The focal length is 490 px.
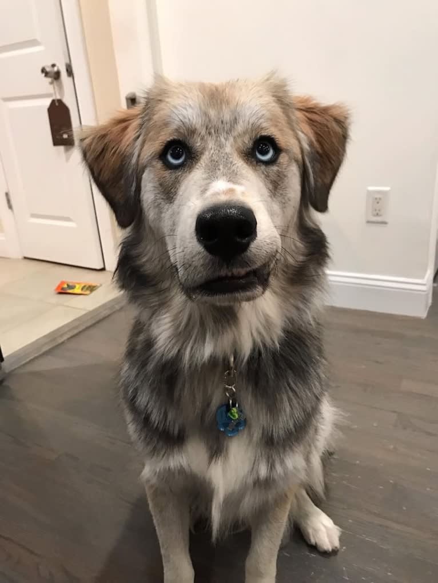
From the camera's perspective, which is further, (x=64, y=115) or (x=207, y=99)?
(x=64, y=115)

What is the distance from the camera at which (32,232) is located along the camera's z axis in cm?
349

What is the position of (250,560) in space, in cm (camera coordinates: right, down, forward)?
(7, 59, 106)

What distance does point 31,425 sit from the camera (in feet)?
5.71

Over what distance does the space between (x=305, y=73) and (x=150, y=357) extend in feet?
5.71

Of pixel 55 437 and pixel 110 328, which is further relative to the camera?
pixel 110 328

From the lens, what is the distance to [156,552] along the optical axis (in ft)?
4.05

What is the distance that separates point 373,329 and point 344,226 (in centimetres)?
52

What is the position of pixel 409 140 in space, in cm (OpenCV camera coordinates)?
(84, -66, 213)

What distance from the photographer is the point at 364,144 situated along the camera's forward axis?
7.30 feet

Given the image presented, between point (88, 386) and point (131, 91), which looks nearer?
point (88, 386)

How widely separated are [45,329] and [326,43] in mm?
1905

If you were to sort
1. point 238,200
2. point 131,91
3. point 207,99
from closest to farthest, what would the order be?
point 238,200
point 207,99
point 131,91

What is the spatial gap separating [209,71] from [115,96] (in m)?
0.67

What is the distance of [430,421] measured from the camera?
5.32 feet

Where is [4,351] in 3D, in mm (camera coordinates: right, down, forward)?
(-1010, 283, 2291)

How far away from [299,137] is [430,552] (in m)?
1.05

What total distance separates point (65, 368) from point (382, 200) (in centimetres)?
162

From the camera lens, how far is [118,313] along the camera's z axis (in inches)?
102

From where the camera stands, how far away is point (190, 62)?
248 cm

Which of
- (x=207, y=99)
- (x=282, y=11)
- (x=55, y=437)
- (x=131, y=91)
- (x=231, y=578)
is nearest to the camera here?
(x=207, y=99)

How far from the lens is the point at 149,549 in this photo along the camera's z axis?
125 centimetres

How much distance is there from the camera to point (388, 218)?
2.28 metres
